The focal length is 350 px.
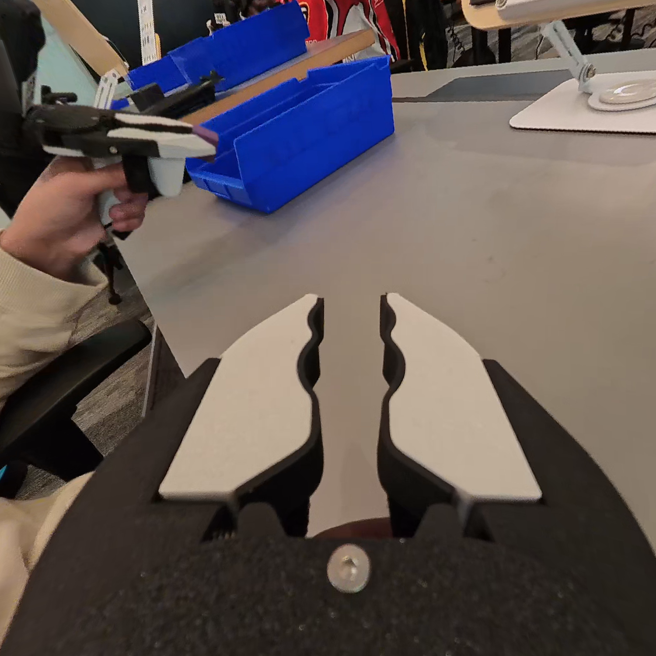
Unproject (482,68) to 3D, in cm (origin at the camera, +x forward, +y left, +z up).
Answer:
(67.0, -31.1, 51.6)

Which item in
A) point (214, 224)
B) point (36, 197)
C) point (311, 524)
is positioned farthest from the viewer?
point (214, 224)

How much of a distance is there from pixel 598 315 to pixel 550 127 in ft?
1.023

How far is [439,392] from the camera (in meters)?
0.082

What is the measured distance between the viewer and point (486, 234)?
0.305 metres

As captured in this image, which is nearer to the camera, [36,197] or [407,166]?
[36,197]

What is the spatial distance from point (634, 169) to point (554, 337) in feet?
0.723

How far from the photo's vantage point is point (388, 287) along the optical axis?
0.299 meters

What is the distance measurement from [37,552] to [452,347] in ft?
1.117

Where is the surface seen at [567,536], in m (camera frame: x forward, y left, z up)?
(0.054, -0.039, -0.034)

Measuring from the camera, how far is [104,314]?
2.141 m

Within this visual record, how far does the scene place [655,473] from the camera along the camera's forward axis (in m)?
0.146

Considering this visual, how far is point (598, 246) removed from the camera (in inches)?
9.79

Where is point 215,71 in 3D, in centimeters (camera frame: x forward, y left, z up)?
(80.9, 24.6, 58.0)

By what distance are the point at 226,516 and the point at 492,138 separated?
0.517m

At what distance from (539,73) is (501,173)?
1.117ft

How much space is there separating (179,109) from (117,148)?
51.4 centimetres

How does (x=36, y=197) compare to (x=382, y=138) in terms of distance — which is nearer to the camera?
(x=36, y=197)

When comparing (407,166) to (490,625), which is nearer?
(490,625)

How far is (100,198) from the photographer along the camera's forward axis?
38.0 centimetres

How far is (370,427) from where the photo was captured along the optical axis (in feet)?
0.700

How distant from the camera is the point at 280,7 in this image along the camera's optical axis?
32.32 inches

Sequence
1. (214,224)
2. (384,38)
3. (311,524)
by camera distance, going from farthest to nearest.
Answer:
(384,38) → (214,224) → (311,524)
